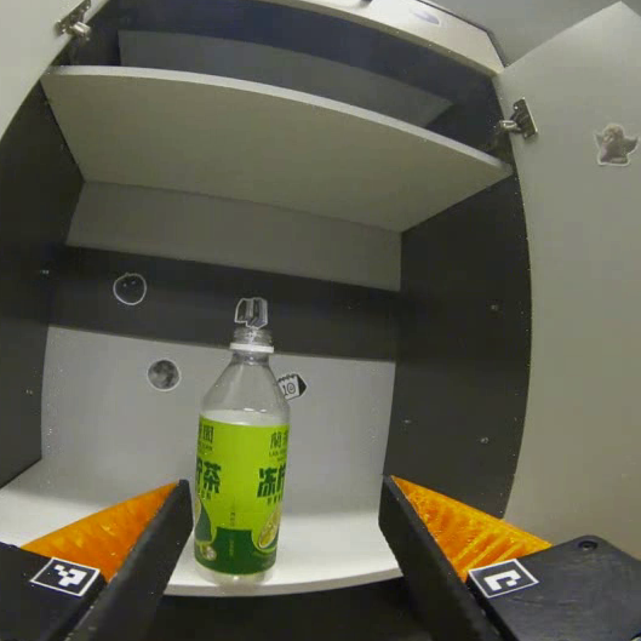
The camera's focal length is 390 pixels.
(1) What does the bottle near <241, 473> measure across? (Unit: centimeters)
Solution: Something like 5.5cm.
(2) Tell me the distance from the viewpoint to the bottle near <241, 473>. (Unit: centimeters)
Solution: 21.4cm.
